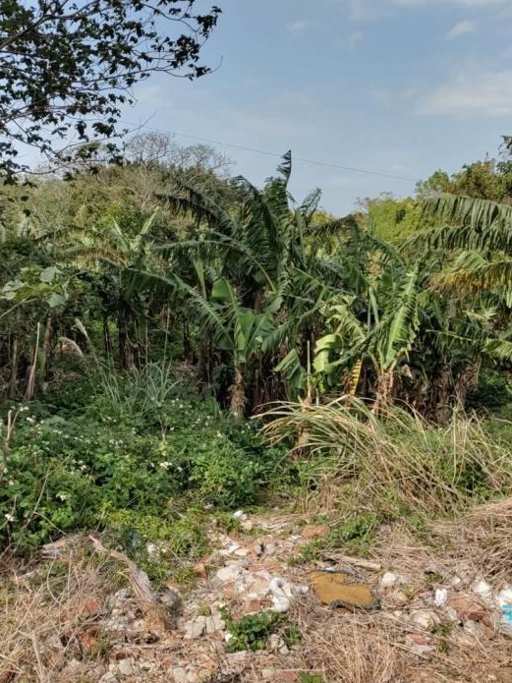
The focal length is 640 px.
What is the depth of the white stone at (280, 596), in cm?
408.6
